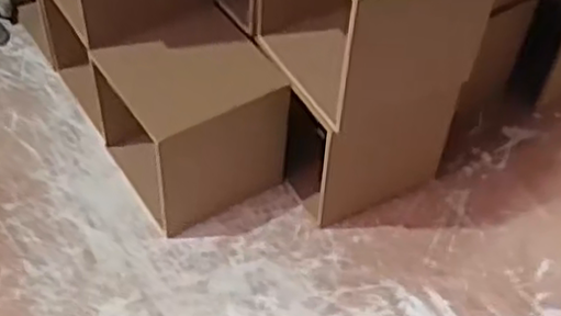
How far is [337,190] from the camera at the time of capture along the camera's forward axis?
0.57 meters

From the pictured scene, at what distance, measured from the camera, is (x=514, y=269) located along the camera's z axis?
597mm

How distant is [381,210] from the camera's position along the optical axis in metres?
0.61

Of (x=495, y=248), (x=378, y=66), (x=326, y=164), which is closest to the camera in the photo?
(x=378, y=66)

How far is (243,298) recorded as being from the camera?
1.840 feet

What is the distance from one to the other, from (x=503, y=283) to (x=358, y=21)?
0.25 metres

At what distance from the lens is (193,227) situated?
1.964ft

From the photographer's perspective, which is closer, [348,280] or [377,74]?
[377,74]

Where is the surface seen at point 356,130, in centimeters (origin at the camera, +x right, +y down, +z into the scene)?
(5.0, -1.8, 52.8)

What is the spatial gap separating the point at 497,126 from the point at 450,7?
224 mm

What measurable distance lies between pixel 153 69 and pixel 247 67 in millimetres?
69

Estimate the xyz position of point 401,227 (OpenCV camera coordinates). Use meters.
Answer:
(0.093, 0.054, 0.609)

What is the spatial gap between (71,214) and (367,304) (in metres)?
0.24

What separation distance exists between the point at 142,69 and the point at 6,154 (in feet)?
0.55

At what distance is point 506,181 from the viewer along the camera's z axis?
0.65 meters

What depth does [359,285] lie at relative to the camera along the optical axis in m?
0.57

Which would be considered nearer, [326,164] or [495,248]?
[326,164]

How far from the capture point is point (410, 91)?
0.53m

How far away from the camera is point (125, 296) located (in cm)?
55.7

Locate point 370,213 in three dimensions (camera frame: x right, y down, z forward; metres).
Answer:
(0.069, 0.043, 0.610)

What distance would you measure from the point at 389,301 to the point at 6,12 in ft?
1.52

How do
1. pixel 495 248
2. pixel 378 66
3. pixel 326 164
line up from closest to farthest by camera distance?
pixel 378 66 < pixel 326 164 < pixel 495 248

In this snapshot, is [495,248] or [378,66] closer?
[378,66]
